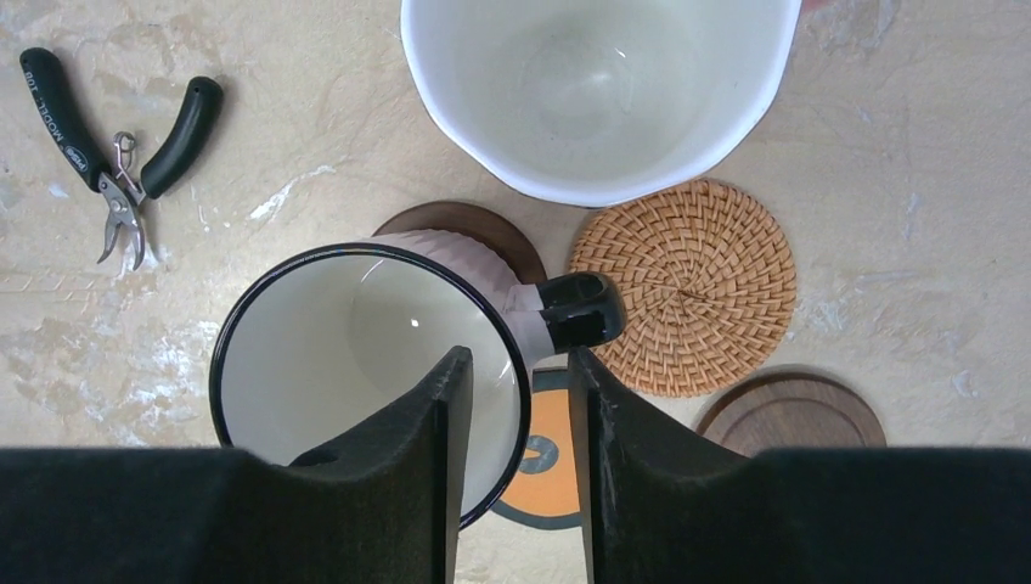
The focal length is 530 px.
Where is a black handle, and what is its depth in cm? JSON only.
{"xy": [180, 149], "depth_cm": 22.5}
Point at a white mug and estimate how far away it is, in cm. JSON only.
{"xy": [599, 96], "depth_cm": 21.3}
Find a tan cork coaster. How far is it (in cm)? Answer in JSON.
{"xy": [688, 246], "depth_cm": 22.8}
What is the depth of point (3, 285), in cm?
25.4
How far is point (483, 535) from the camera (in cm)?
26.8
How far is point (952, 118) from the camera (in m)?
0.215
